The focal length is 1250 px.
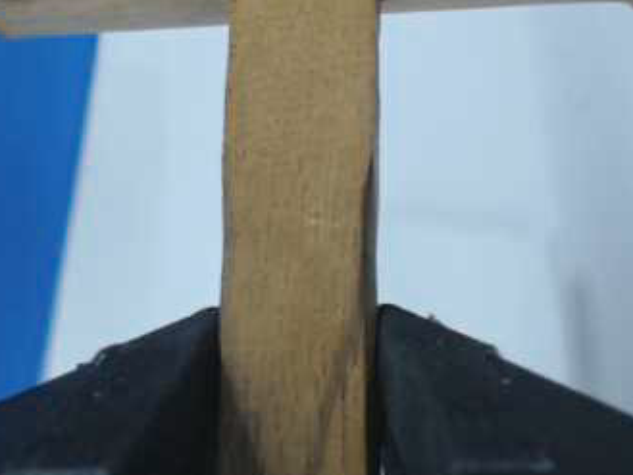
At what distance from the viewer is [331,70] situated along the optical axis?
151mm

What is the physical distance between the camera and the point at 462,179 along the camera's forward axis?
1.269ft

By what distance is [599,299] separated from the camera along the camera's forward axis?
368 millimetres

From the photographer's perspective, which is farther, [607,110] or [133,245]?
[607,110]

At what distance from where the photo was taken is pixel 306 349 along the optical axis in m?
0.140

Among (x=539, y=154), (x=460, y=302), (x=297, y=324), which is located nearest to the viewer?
(x=297, y=324)

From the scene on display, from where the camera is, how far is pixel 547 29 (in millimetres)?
432

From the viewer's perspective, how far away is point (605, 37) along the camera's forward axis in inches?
17.11

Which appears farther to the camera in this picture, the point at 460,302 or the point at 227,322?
the point at 460,302

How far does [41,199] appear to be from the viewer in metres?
0.363

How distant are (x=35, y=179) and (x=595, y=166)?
174 millimetres

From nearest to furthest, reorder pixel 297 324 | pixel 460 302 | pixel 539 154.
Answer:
1. pixel 297 324
2. pixel 460 302
3. pixel 539 154

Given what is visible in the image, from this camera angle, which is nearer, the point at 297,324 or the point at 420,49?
the point at 297,324

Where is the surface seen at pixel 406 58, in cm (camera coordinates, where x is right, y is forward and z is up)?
(3.0, 41.4, 5.9)

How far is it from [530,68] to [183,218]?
0.441ft

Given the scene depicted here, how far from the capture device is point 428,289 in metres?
0.339

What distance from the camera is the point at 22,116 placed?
1.245ft

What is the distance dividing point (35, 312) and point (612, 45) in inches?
8.61

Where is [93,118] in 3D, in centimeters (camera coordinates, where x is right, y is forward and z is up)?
(-6.7, 37.8, 3.6)

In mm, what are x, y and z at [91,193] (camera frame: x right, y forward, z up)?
(-65, 361, 13)

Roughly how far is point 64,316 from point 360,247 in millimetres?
206

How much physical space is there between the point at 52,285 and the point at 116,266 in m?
0.018
